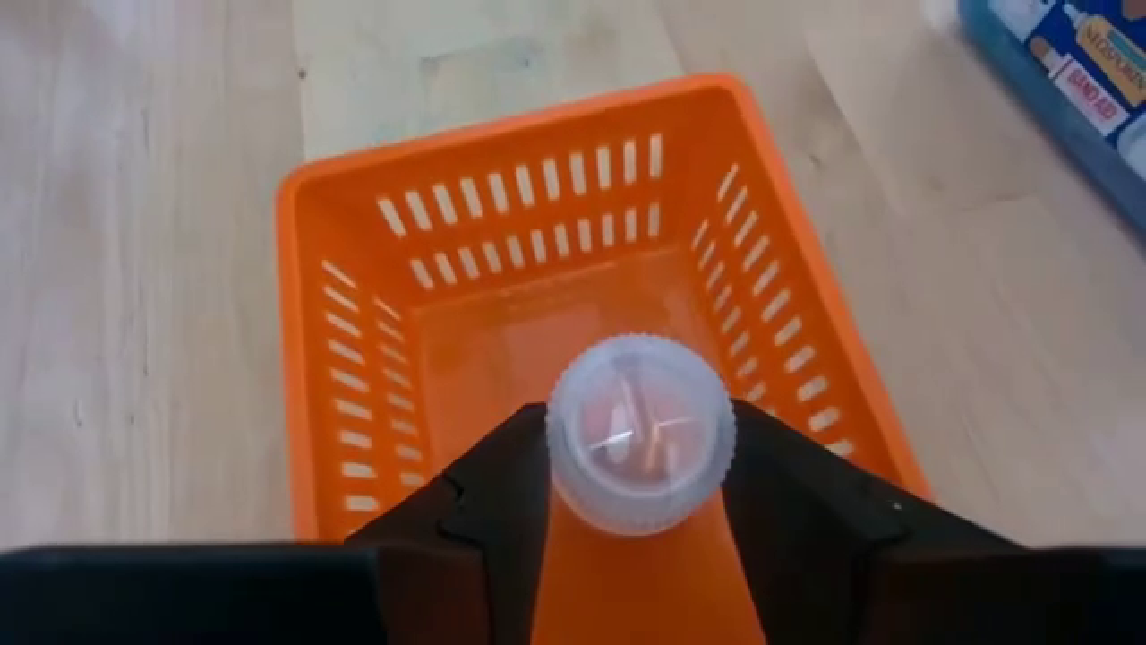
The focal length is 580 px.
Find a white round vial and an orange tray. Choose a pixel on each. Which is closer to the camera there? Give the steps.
White round vial: pixel (638, 421), depth ≈ 9.0 cm
Orange tray: pixel (523, 235), depth ≈ 16.2 cm
Comparison: 9.0 < 16.2
Answer: white round vial
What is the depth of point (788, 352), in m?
0.134
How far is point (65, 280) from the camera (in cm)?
19.1
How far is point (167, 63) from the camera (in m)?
0.225
